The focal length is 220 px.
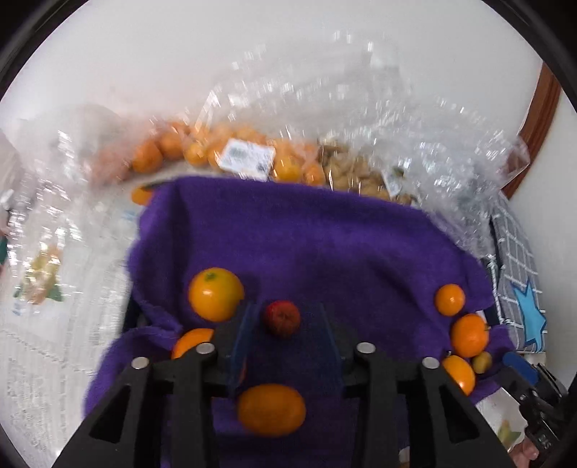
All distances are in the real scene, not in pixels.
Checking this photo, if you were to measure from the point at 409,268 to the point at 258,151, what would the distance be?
7.94 inches

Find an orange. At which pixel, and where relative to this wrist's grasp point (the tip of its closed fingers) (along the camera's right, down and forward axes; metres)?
(216,293), offset (-0.039, -0.010, -0.011)

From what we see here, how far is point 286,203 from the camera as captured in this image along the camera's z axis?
19.2cm

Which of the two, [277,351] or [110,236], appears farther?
[110,236]

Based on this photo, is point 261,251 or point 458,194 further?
point 458,194

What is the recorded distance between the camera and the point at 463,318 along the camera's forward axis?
14.7cm

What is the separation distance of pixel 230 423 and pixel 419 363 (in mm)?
108

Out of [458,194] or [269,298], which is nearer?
[269,298]

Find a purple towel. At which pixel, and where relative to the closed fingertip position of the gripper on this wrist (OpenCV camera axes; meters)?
(307, 245), offset (0.019, -0.039, 0.062)

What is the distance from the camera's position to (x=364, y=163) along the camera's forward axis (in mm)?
237

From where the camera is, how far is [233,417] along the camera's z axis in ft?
0.332

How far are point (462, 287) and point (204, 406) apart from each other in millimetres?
271

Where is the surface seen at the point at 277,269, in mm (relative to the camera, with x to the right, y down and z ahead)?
(-6, 15, 173)

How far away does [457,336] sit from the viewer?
144mm

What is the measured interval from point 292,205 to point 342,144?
0.127 m

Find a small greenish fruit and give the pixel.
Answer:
(482, 362)

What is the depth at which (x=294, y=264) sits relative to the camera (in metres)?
0.178

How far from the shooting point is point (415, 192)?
0.221 meters

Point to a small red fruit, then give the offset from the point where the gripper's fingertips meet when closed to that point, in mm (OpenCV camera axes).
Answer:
[281, 318], offset (-2, 7, 1)

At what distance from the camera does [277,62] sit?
0.194 m

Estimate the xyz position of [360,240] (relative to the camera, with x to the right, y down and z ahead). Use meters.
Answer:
(0.073, -0.009, 0.209)
